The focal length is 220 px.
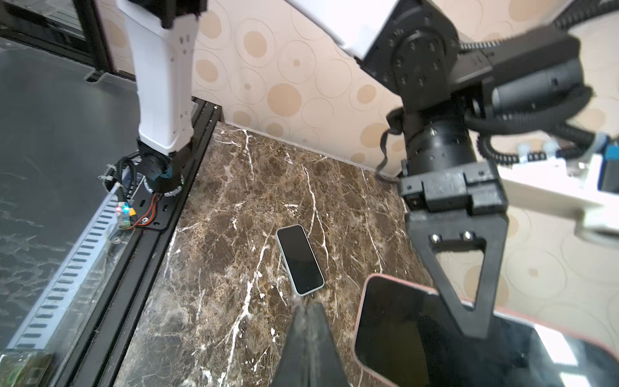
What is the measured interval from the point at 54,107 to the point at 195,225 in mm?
390

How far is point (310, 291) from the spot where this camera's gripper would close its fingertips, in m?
0.399

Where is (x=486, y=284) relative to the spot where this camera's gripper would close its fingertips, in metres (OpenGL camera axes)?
(0.123, -0.009, -0.054)

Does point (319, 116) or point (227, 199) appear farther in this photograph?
point (319, 116)

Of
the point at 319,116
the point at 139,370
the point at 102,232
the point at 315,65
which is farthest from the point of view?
the point at 319,116

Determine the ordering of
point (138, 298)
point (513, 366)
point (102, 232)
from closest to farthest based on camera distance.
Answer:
point (513, 366) → point (138, 298) → point (102, 232)

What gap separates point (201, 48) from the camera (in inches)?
22.17

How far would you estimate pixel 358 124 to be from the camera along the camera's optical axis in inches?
28.77

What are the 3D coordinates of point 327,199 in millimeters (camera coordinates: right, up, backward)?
(52, -21, -643)

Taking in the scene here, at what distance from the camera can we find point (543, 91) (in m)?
0.167

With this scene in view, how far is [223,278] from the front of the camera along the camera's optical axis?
0.419 meters

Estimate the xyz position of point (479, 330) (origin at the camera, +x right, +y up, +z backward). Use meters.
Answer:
(0.114, -0.087, -0.145)

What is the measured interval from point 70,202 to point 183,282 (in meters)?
0.242

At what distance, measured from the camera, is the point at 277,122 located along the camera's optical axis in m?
0.722

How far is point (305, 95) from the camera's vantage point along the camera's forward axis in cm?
65.5

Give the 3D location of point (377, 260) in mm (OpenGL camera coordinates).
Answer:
(186, -176, -593)

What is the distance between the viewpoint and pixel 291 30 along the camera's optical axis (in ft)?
1.747

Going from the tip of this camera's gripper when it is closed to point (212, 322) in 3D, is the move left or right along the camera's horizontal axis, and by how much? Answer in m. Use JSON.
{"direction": "left", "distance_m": 0.168}

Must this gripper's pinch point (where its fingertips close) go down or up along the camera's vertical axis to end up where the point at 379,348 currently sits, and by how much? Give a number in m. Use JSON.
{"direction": "down", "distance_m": 0.070}

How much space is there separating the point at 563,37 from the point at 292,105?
1.952 ft

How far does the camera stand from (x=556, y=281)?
449mm

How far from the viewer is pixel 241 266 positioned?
44.4cm

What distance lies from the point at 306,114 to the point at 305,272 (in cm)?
45.6

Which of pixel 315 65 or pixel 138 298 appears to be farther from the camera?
pixel 315 65

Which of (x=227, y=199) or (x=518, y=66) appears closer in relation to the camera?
(x=518, y=66)

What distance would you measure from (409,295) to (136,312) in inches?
15.95

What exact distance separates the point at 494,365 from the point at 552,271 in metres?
0.503
